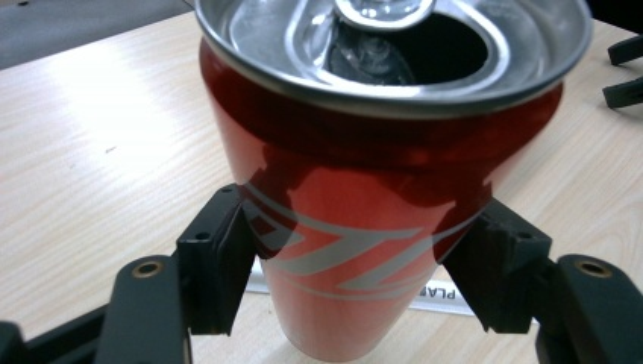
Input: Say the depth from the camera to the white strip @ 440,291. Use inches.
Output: 8.3 in, roughly.
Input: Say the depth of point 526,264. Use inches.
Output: 2.7 in, roughly.
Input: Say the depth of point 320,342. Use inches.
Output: 4.5 in, roughly.
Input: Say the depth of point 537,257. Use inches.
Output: 2.7 in, roughly.
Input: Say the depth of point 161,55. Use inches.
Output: 15.3 in, roughly.
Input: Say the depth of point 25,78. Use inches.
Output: 13.9 in, roughly.
